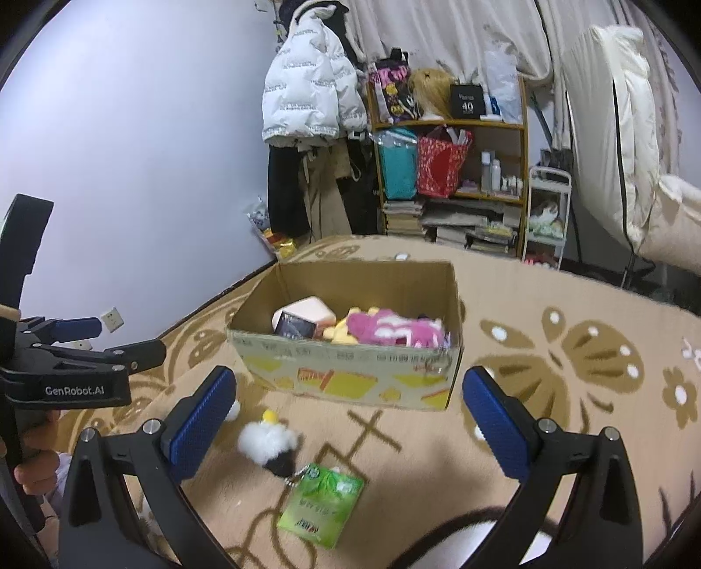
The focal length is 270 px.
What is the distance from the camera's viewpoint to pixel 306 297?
402 millimetres

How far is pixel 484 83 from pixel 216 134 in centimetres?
123.7

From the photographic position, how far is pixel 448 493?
0.19m

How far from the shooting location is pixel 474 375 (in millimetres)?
96

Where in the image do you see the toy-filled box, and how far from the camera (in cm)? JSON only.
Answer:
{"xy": [350, 377], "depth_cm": 26.4}

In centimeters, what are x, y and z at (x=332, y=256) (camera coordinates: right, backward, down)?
(-4.3, -66.1, -8.2)

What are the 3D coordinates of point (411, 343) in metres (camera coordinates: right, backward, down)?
(0.057, -0.240, 0.049)

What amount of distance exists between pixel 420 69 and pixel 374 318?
3.989 feet

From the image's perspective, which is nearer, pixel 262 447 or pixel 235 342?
pixel 262 447

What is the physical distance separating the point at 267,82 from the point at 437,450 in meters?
1.21

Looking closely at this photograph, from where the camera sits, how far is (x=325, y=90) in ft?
2.70

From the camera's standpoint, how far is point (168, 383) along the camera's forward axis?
358 mm

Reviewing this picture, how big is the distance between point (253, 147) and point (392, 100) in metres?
0.74

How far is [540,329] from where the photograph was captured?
0.34 m

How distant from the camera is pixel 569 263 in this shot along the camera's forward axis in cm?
106.6

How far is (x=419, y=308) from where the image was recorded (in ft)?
1.20

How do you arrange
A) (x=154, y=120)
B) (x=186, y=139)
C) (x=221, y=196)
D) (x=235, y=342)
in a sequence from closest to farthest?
1. (x=235, y=342)
2. (x=154, y=120)
3. (x=186, y=139)
4. (x=221, y=196)

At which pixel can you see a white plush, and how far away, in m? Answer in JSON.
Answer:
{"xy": [263, 440], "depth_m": 0.222}

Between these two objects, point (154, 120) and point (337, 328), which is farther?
point (154, 120)
